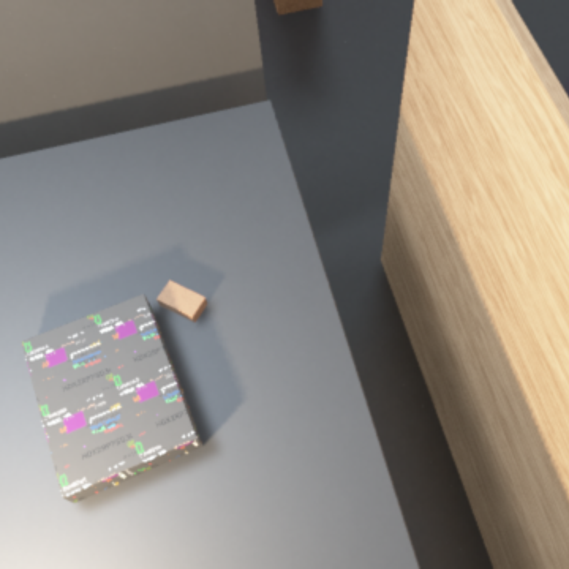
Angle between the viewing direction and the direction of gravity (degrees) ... 28
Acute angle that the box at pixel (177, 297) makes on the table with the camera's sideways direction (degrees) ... 29
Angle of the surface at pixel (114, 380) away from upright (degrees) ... 90
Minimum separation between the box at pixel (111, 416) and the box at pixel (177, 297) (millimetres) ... 13
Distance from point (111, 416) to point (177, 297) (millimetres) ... 209
